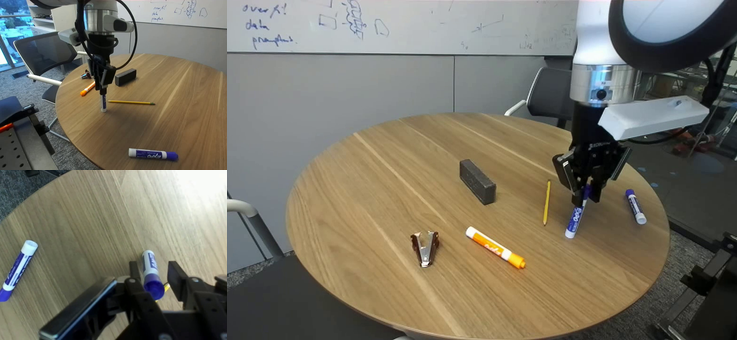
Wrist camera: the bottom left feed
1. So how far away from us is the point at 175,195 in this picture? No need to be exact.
24 cm.
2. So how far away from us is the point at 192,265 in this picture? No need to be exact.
26 cm.
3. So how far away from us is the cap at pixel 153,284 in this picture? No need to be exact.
12 cm.
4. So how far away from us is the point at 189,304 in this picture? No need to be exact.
9 cm.
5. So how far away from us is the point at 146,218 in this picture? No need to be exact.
25 cm.
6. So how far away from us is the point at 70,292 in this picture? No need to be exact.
30 cm.
